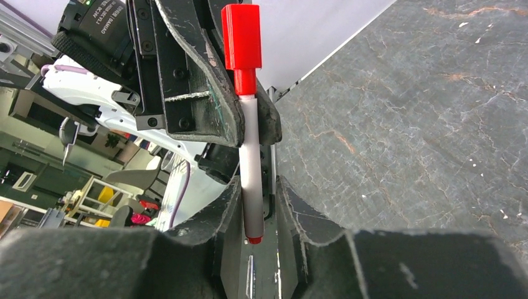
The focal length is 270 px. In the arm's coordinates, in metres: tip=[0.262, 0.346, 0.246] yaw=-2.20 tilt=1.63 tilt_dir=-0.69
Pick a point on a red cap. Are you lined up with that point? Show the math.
Red cap: at (241, 15)
Going straight down, the gripper lands at: (425, 281)
Offset right in the image ≈ 0.051 m, after correcting for the viewing angle (in raw pixels, the point is left of the landing spot)
Offset up in the image ≈ 0.021 m
Image right, in the arm's axes = (cos(yaw), sin(yaw)) = (cos(-2.20), sin(-2.20)) = (-0.589, -0.808)
Image up, in the arm's axes = (-sin(yaw), cos(yaw)) = (0.808, -0.589)
Move = offset right × image right + offset up × image up = 0.051 × (-0.589, -0.808) + 0.021 × (0.808, -0.589) = (-0.013, -0.054) m
Target = tip + move = (0.262, 0.346) + (-0.013, -0.054) = (0.249, 0.292) m
Distance to move = √((-0.013)² + (-0.054)²) = 0.056 m
Lined up (within 0.02 m)? 0.056 ≥ 0.02, so no
